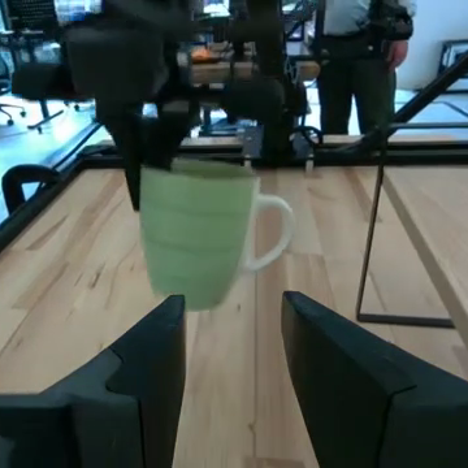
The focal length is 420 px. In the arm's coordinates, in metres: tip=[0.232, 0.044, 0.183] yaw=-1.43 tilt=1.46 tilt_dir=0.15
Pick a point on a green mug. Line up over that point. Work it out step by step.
Green mug: at (195, 241)
Where the gripper would land: below the image
Gap right in the image ≈ -0.014 m
Gap up in the image ≈ 0.168 m
Image right, in the arm's axes = (cos(yaw), sin(yaw)) = (cos(-1.43), sin(-1.43)) = (0.140, -0.990)
Image up, in the arm's axes = (-sin(yaw), cos(yaw)) = (0.990, 0.140)
Move = gap right × image right + gap up × image up = -0.014 × (0.140, -0.990) + 0.168 × (0.990, 0.140) = (0.164, 0.037) m
Target = tip + move = (0.232, 0.044) + (0.164, 0.037) = (0.396, 0.081) m
Distance to move = √(0.164² + 0.037²) = 0.168 m
Already lined up (within 0.02 m)? 0.168 ≥ 0.02, so no
